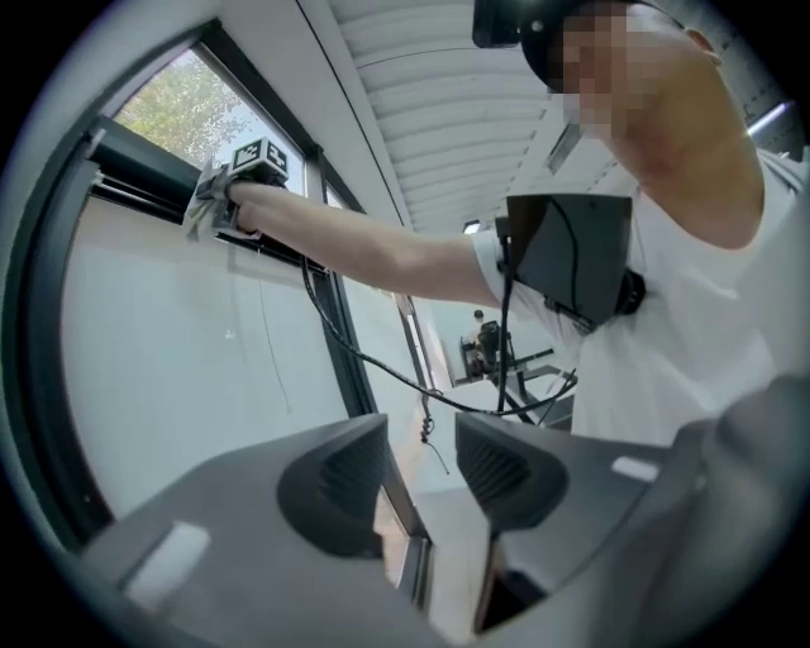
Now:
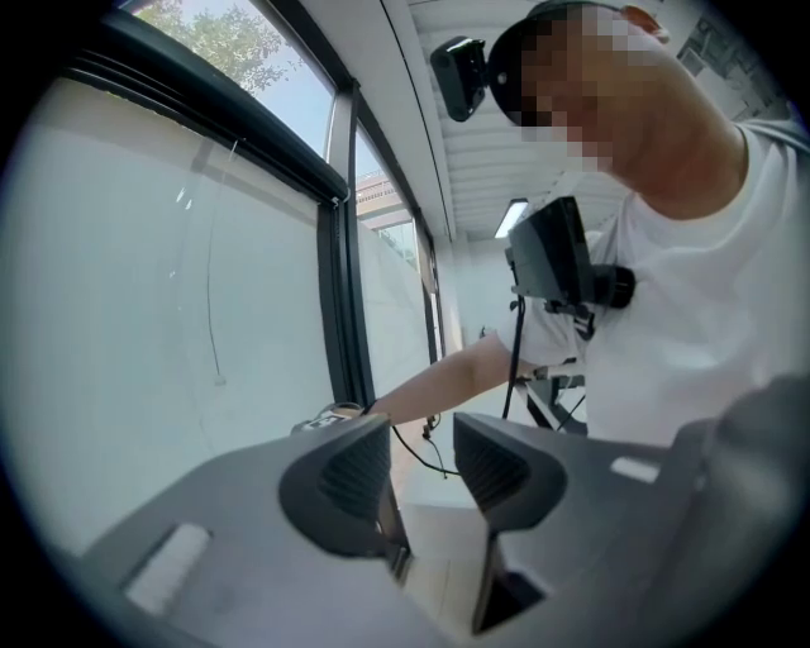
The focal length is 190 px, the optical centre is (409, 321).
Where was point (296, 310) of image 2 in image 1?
[314, 356]
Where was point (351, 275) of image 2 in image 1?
[346, 323]
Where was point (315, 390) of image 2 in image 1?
[337, 410]
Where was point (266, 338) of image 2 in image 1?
[300, 379]
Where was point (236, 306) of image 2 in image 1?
[279, 361]
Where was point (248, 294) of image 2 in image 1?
[285, 351]
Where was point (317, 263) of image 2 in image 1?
[320, 319]
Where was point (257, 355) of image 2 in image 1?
[297, 391]
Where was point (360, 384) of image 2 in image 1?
[366, 402]
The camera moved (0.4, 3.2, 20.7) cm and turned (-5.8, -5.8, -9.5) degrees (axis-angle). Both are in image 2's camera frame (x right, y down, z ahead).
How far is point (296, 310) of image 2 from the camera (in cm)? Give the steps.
Match in image 1: (314, 356)
Lens distortion: too large to triangulate
Estimated depth ≈ 40.4 cm
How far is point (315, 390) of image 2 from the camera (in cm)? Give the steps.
Match in image 1: (337, 410)
Lens distortion: too large to triangulate
Estimated depth ≈ 43.3 cm
